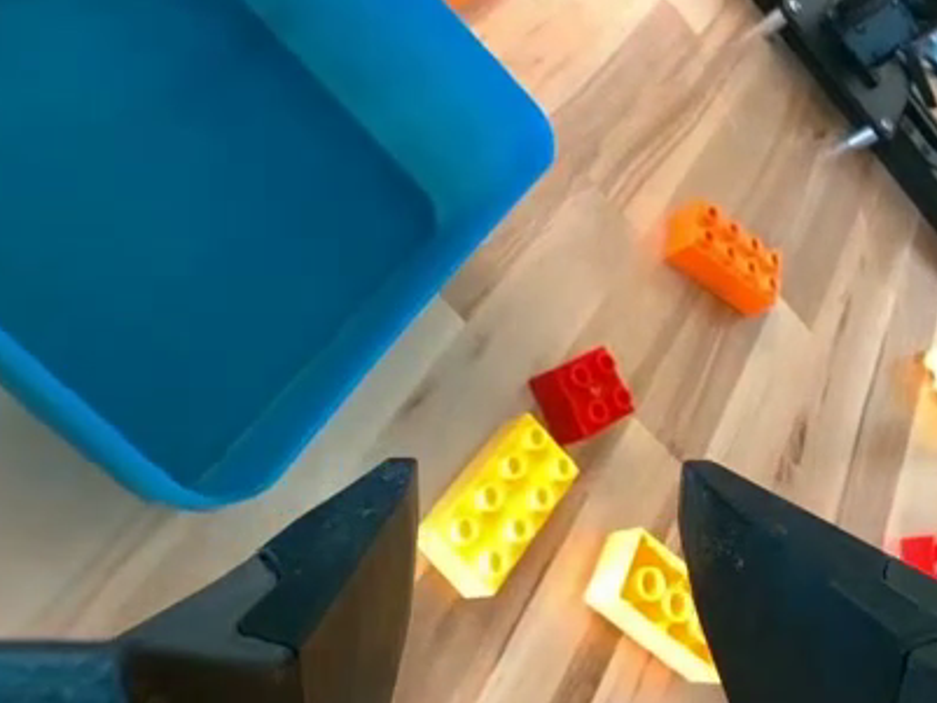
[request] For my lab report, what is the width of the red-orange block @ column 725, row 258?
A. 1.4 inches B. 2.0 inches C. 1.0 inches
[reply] A.
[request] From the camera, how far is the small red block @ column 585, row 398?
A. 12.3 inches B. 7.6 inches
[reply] A.
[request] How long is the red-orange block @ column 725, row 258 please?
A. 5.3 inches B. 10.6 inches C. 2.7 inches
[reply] C.
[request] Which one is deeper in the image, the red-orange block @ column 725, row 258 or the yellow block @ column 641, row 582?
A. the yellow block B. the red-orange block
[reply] B.
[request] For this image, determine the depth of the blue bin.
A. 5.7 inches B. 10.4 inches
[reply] B.
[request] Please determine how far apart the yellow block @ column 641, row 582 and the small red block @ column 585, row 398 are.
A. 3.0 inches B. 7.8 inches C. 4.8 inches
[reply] A.
